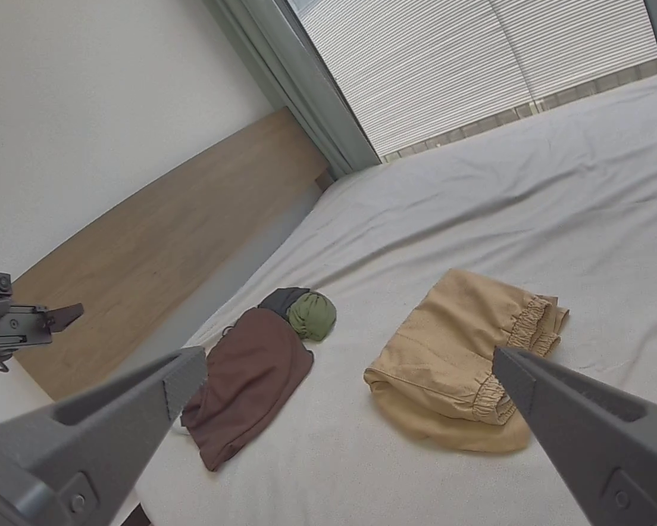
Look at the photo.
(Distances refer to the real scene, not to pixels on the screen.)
What is the Euclidean distance between point (234, 108) and point (360, 394)? Reply in plain English. Answer: Approximately 52.2 inches.
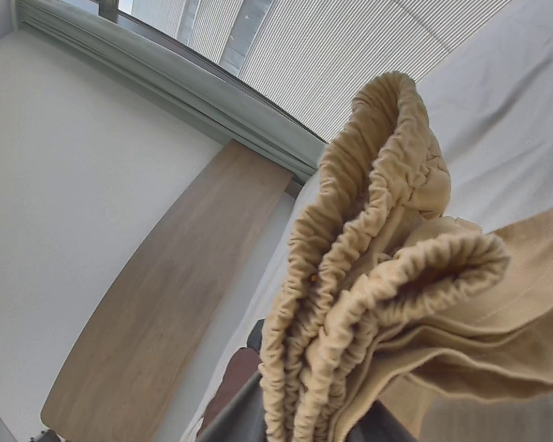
What is the Euclidean distance between point (118, 70) and point (500, 429)? Reply in plain English. Answer: Approximately 72.0 inches.
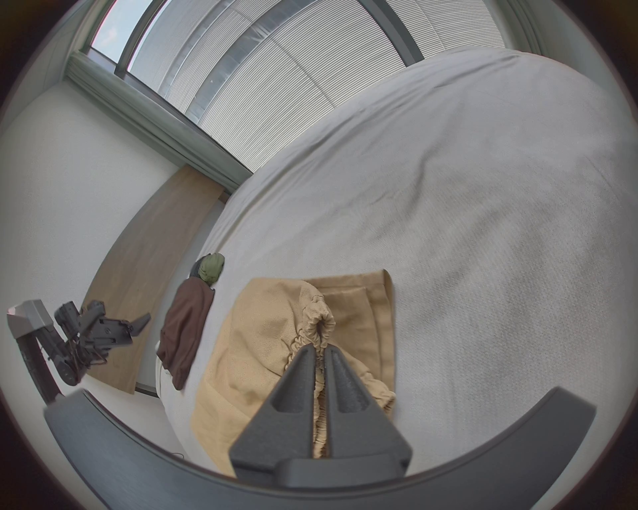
What is the Euclidean distance between point (214, 132) and point (473, 272)? Reply in plain English. Answer: Approximately 61.2 inches.
